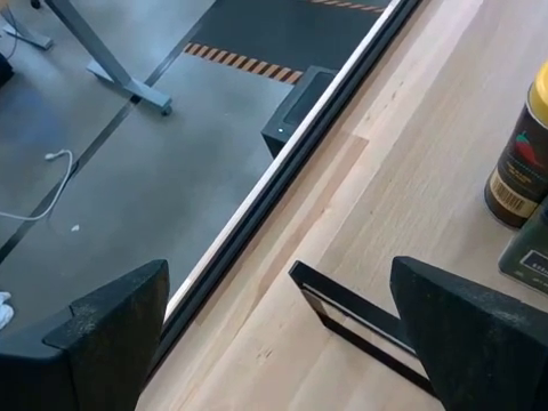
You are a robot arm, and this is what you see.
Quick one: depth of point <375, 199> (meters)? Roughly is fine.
roughly 0.28 m
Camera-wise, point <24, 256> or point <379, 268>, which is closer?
point <379, 268>
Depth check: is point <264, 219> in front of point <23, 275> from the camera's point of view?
yes
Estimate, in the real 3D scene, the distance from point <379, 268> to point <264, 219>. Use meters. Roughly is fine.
roughly 0.22 m
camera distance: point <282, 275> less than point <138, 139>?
yes
